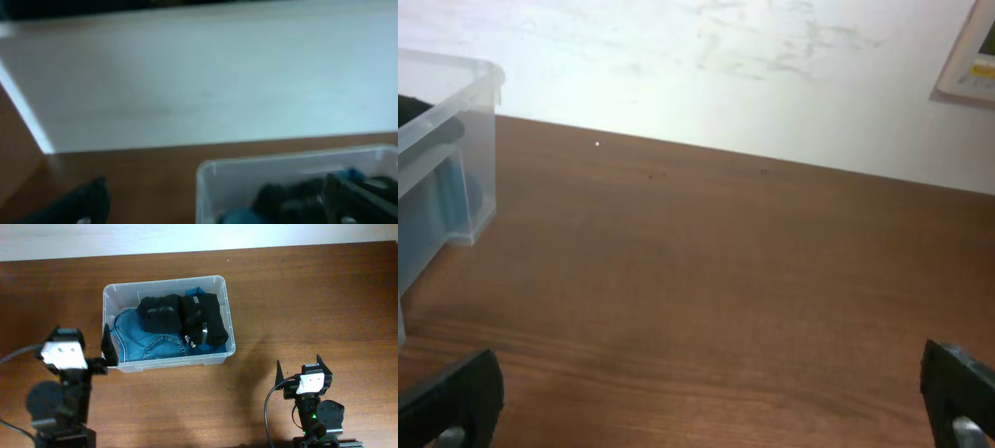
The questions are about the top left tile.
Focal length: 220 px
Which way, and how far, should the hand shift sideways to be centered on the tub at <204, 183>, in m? left by 0.024
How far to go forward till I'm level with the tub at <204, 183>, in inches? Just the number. 9.3
